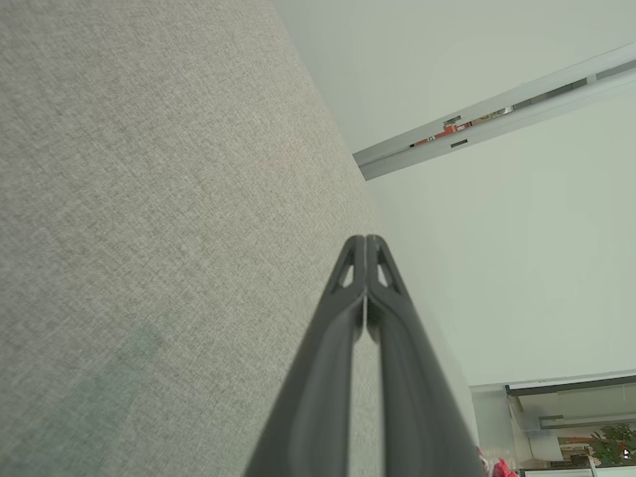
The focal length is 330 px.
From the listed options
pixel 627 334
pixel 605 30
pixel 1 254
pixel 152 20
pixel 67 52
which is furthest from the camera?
pixel 627 334

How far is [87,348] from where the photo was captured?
0.13 m

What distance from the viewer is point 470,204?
0.72 metres

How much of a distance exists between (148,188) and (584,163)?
0.79m

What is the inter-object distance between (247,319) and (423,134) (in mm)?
593

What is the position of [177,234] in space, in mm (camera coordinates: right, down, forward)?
(-70, -2, 172)

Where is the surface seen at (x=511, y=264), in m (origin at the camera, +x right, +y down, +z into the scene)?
(0.513, 0.068, 0.797)

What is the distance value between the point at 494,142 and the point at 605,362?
2.858 ft

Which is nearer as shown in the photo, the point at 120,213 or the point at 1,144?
the point at 1,144

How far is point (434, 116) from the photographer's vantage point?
622 millimetres

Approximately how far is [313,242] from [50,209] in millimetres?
169

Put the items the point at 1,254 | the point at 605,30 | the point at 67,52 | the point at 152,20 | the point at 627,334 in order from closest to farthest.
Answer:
1. the point at 1,254
2. the point at 67,52
3. the point at 152,20
4. the point at 605,30
5. the point at 627,334

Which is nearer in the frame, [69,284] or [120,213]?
[69,284]

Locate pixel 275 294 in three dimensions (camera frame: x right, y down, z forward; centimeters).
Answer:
(-2.6, 3.6, 21.7)

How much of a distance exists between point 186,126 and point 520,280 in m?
0.91

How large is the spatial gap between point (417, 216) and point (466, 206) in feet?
0.39

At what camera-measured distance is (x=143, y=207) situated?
16.1 cm

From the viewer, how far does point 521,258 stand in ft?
2.56

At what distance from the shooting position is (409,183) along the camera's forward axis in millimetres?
734

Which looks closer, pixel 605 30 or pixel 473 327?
pixel 605 30

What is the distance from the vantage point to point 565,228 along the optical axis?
0.70 m

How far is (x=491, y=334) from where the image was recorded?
38.37 inches

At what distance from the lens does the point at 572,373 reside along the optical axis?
3.220 feet
